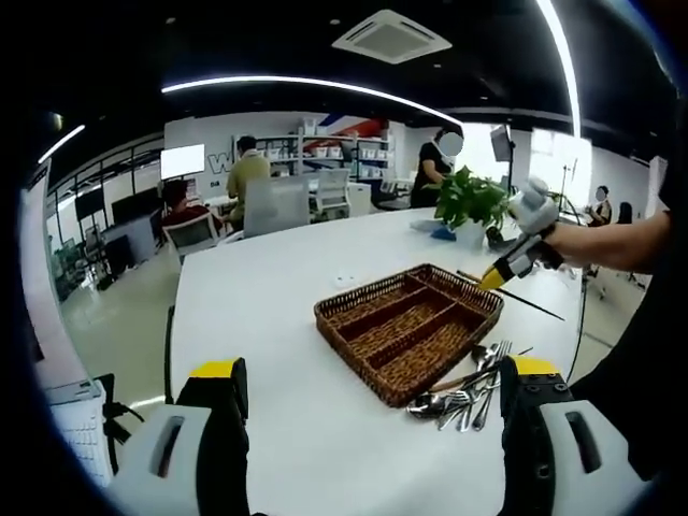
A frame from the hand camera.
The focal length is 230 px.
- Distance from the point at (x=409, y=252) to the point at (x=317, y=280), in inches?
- 14.7 in
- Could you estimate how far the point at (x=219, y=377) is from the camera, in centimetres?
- 7.8 cm
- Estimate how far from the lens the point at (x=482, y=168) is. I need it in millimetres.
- 4807 mm
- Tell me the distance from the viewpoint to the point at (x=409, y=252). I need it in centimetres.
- 83.6 cm
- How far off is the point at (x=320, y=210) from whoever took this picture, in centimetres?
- 317.3 cm
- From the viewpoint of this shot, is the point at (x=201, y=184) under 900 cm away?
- Yes
